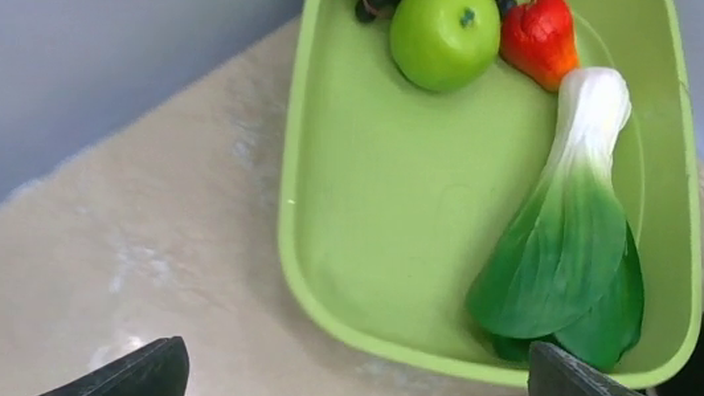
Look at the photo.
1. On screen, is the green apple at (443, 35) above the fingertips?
yes
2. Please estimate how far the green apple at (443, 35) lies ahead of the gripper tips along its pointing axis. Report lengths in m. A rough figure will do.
0.29 metres
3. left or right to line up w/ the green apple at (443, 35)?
right
